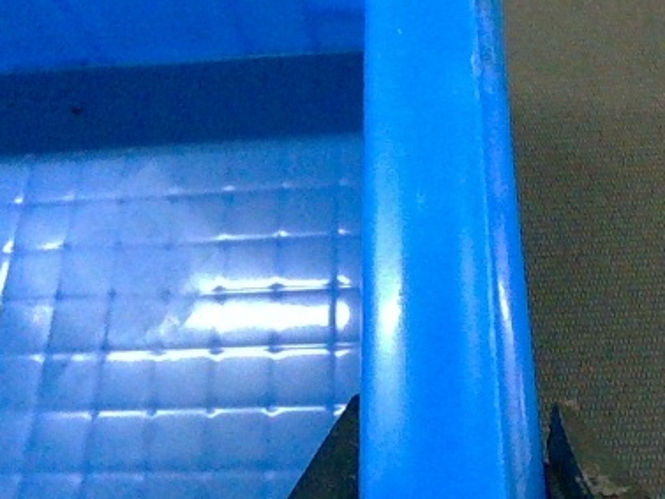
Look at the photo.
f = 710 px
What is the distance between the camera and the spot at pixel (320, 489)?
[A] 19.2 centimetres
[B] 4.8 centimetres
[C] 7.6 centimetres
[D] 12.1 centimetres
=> [C]
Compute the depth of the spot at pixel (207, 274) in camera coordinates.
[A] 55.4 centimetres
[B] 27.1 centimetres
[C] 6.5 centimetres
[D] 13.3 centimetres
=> [B]
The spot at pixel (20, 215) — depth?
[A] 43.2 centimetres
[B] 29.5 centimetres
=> [B]
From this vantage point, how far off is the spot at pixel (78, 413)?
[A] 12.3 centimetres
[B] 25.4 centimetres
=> [B]
